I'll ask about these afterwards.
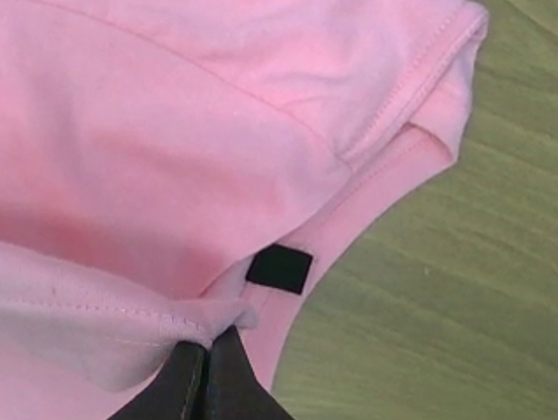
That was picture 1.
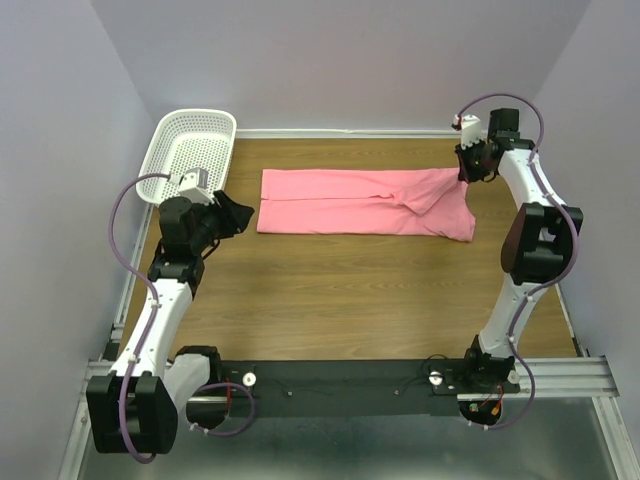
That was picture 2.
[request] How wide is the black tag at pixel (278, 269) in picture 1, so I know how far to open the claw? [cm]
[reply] 2.1
